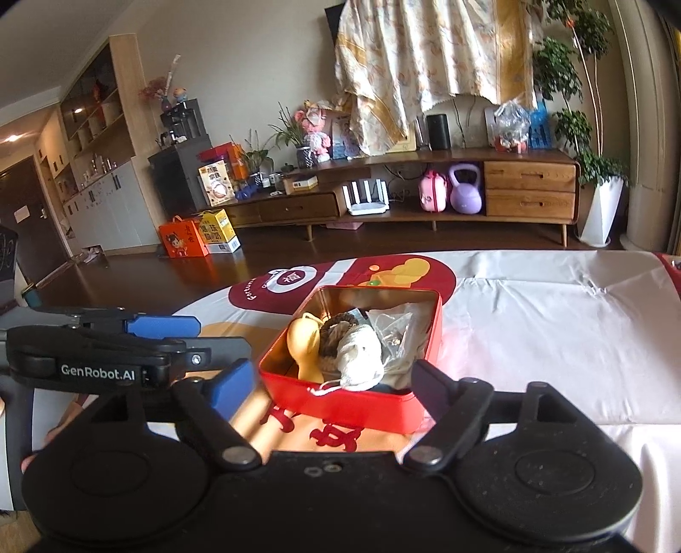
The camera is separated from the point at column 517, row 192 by 1.33 m.
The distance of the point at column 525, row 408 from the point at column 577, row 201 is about 1.69 m.
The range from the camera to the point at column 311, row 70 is 1.67 m.
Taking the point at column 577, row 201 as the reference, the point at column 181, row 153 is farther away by 0.84 m.
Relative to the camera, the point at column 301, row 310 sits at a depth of 0.42 m.
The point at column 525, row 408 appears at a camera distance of 0.07 m.
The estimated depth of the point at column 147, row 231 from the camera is 2.73 m.
